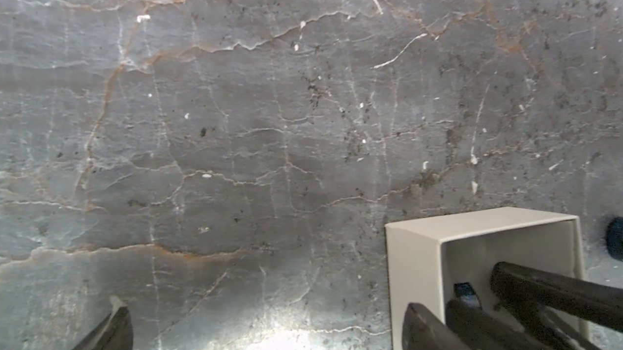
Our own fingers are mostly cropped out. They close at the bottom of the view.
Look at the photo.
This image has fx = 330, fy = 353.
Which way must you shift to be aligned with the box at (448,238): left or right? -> right
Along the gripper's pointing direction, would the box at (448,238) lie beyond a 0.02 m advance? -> yes
